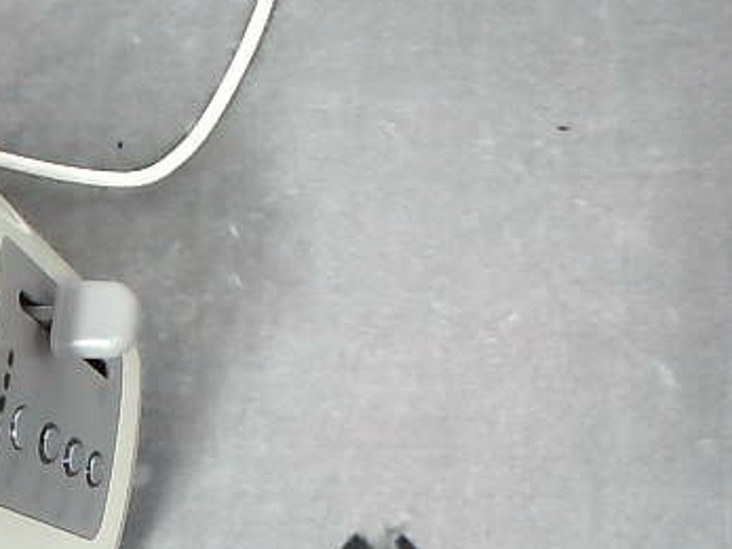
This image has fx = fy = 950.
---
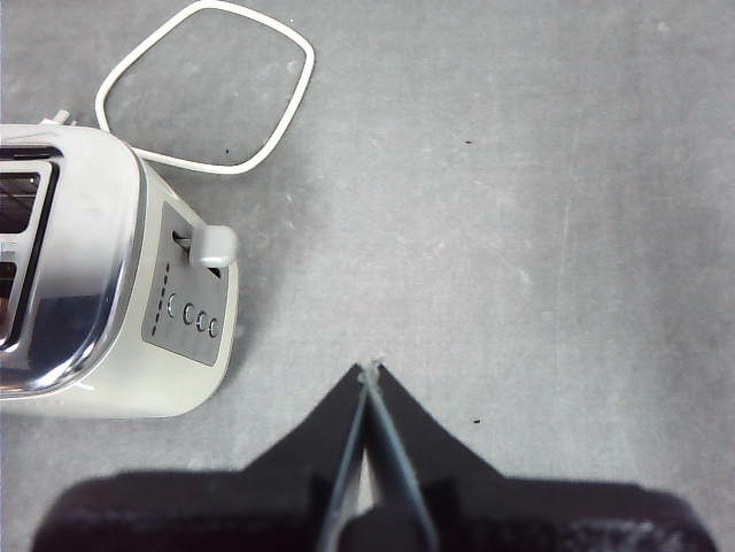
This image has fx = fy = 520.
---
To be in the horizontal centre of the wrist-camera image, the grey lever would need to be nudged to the right.
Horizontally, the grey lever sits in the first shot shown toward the left.
